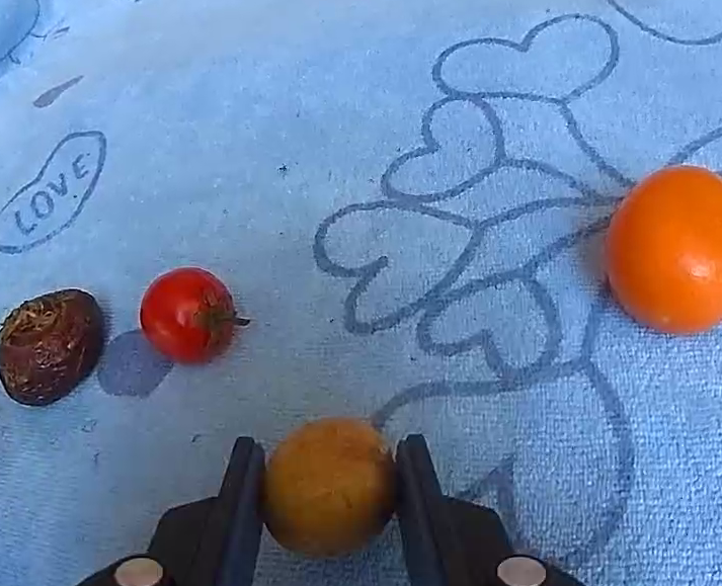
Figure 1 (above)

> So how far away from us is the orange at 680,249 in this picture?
12.4 centimeters
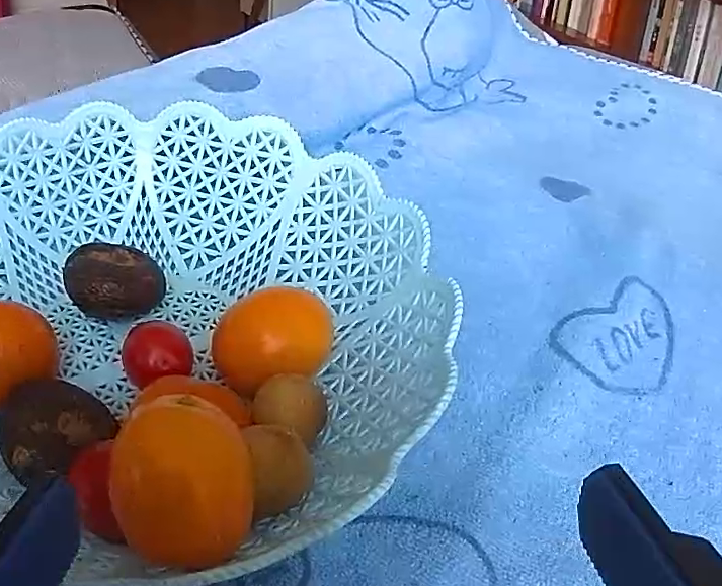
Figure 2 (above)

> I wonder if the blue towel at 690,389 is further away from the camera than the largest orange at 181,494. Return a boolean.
true
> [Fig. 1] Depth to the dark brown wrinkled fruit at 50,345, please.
17.1 centimeters
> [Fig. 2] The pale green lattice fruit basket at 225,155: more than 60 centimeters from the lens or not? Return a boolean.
false
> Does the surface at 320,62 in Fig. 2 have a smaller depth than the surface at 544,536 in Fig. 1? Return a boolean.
false
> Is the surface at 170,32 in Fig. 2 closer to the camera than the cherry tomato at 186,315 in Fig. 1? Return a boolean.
false
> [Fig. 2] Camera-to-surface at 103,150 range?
26.0 centimeters
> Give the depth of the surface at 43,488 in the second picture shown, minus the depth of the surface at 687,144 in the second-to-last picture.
-8.8 centimeters
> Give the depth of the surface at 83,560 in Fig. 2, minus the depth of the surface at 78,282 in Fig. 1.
-8.1 centimeters
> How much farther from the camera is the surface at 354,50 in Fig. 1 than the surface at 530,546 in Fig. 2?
8.0 centimeters
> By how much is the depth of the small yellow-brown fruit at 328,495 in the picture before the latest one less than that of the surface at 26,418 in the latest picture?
6.0 centimeters
